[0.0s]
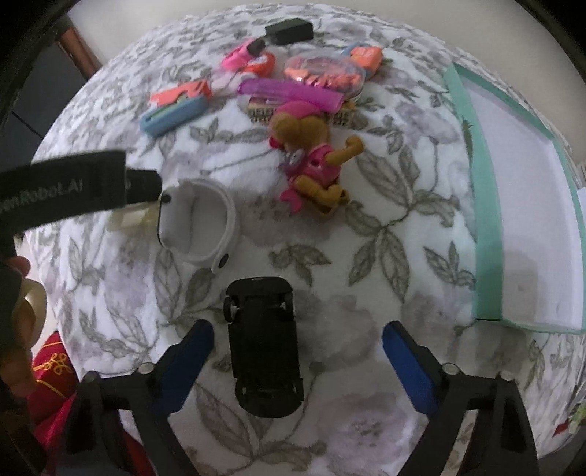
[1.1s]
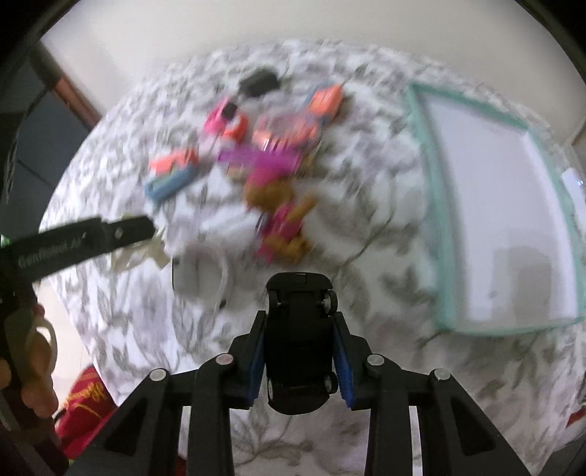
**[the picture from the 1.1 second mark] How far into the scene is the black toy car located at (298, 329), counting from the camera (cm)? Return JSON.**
{"value_cm": 10.0}

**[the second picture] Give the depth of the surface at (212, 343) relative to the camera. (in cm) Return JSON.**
{"value_cm": 17.6}

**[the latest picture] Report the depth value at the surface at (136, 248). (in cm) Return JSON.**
{"value_cm": 14.3}

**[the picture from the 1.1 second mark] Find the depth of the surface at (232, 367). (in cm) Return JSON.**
{"value_cm": 7.2}

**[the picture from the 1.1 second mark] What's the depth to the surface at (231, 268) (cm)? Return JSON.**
{"value_cm": 19.4}

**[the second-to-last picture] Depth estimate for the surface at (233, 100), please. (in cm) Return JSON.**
{"value_cm": 17.1}

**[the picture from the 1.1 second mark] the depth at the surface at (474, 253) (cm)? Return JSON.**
{"value_cm": 16.0}

